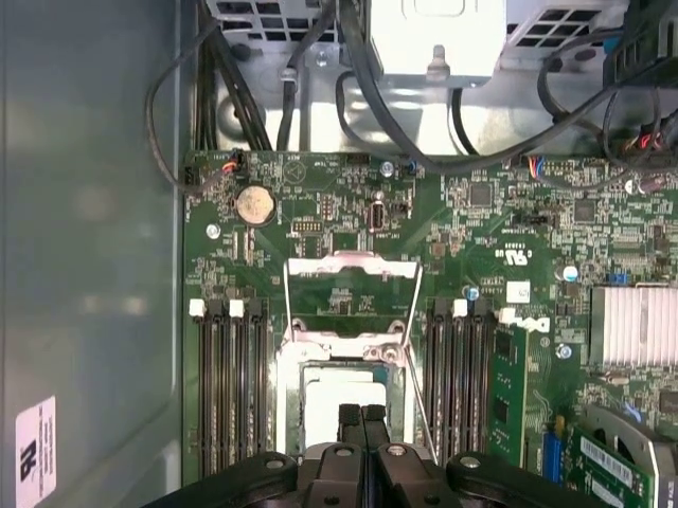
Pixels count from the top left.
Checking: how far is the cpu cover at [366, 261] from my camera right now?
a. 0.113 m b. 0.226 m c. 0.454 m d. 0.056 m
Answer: b. 0.226 m
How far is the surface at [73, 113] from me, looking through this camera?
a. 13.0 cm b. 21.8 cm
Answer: a. 13.0 cm
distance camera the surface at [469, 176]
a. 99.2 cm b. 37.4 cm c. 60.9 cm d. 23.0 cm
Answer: d. 23.0 cm
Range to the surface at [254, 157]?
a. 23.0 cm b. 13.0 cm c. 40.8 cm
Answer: a. 23.0 cm
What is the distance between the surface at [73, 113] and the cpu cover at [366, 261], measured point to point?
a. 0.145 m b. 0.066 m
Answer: a. 0.145 m
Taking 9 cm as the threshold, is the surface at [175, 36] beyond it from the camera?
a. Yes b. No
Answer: a. Yes
